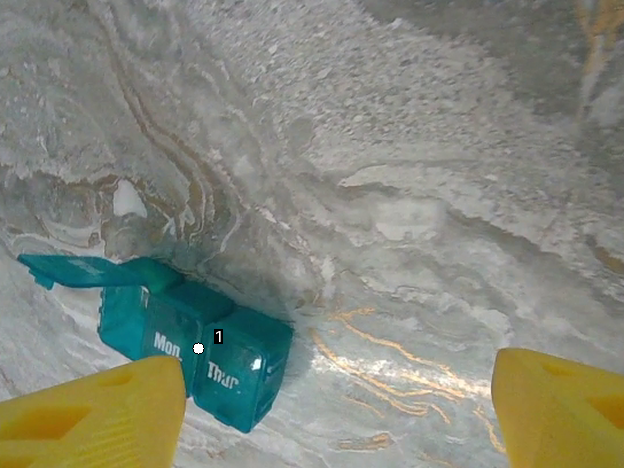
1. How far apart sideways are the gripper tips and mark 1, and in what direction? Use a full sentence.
The side-to-side move that centers the gripper on mark 1 is 2.1 in to the left.
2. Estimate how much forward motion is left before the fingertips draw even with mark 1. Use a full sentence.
Moving straight along its axis, the tool tip reaches the level of mark 1 after 2.5 in.
